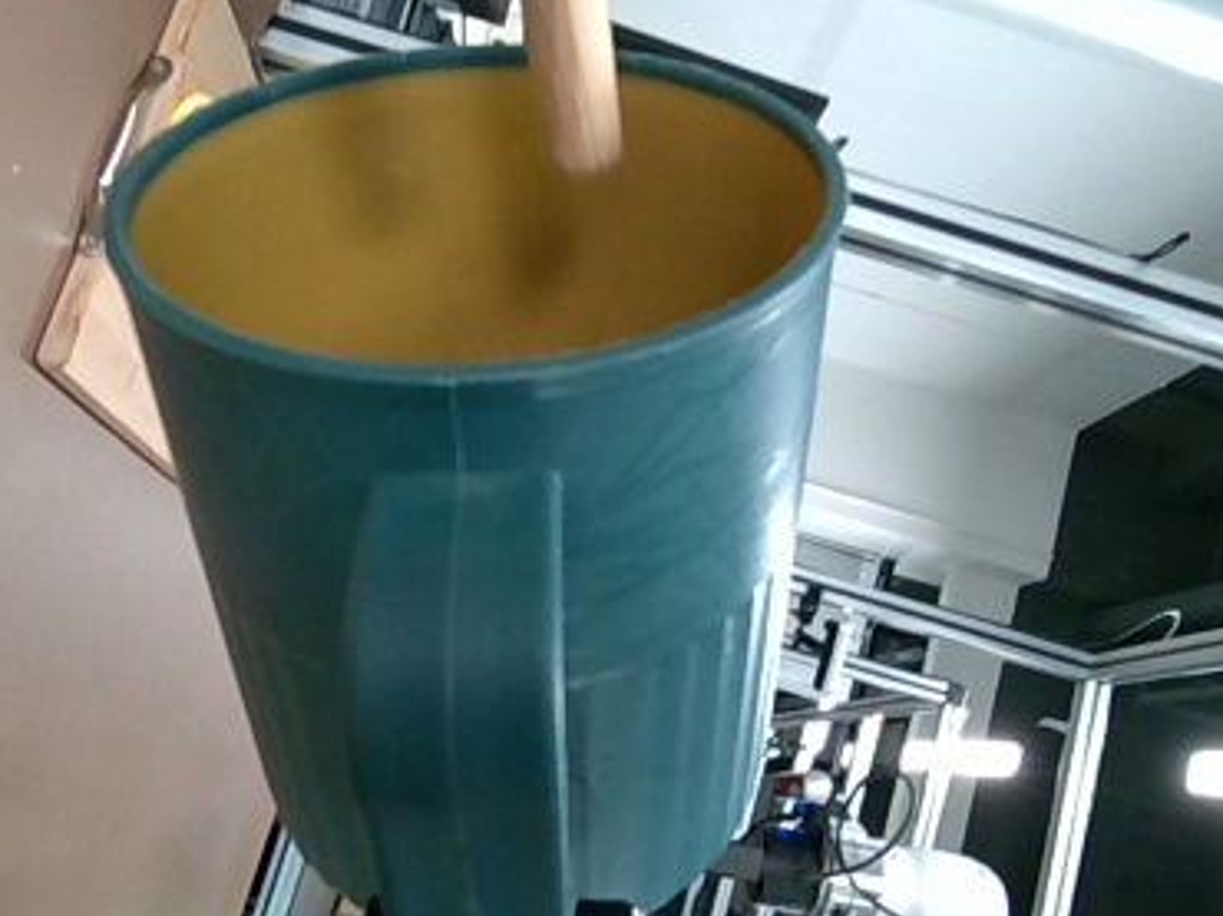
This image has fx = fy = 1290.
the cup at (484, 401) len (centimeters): 10.8
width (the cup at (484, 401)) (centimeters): 6.4
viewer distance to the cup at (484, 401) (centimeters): 10.7
